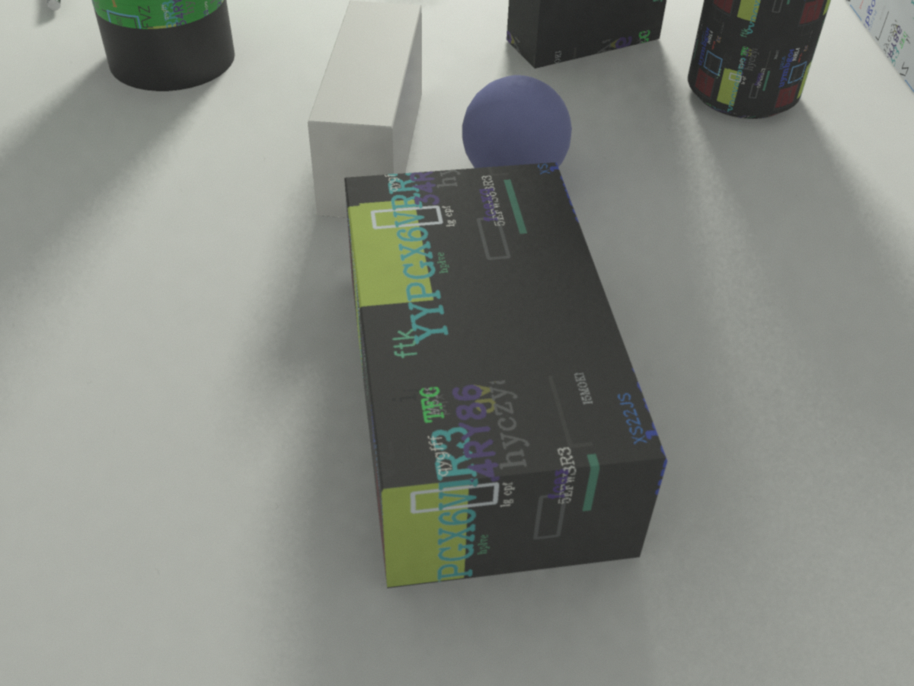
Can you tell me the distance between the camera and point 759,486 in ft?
1.283

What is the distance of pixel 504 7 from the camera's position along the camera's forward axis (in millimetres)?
661

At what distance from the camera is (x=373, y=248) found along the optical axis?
0.394 m

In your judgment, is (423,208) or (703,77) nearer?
(423,208)

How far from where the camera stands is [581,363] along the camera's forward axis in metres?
0.353

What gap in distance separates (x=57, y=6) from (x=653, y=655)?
1.803 ft

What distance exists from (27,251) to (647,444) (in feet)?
1.056

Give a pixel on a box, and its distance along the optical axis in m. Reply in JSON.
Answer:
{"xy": [493, 378], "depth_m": 0.347}

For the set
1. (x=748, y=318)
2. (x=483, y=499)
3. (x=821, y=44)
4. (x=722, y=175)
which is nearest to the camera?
(x=483, y=499)

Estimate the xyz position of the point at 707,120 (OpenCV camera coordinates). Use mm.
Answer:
(145, -130, 572)

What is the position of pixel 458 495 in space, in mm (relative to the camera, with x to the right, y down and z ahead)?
(0, 50, 320)

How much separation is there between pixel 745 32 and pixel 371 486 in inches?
12.92

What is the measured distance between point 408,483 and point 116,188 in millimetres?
287

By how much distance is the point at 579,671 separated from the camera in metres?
0.336

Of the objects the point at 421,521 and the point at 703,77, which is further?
the point at 703,77

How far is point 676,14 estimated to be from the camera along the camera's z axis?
65.9cm

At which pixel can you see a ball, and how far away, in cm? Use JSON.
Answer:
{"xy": [516, 124], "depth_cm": 48.1}

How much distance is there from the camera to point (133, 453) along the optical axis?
0.396 meters

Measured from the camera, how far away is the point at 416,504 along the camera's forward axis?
0.320m
